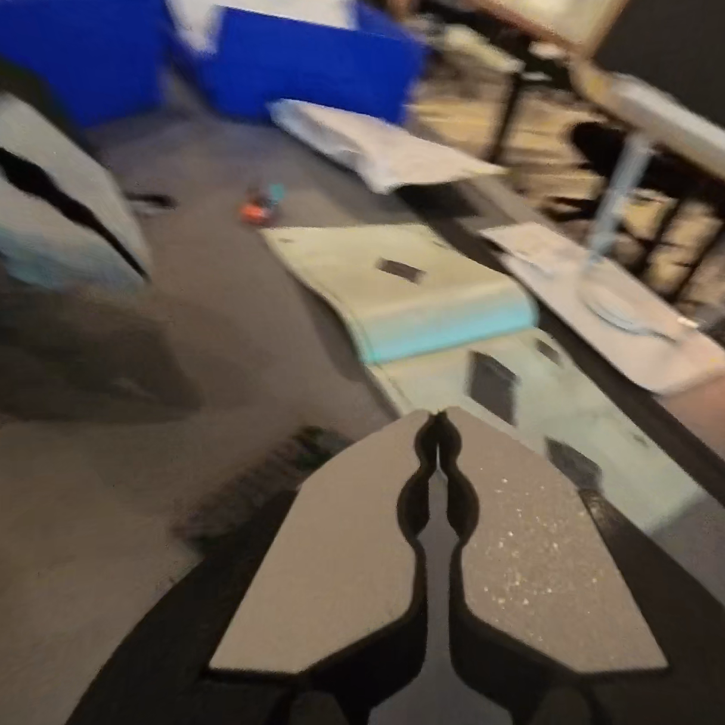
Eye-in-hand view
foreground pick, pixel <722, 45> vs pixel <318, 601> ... pixel <318, 601>
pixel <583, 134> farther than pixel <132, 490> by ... 192.8 centimeters
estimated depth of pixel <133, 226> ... 26.7 centimeters
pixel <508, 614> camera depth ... 6.3 centimeters
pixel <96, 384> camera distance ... 30.5 centimeters
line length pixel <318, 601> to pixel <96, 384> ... 27.4 centimeters
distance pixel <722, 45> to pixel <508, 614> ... 49.4 centimeters
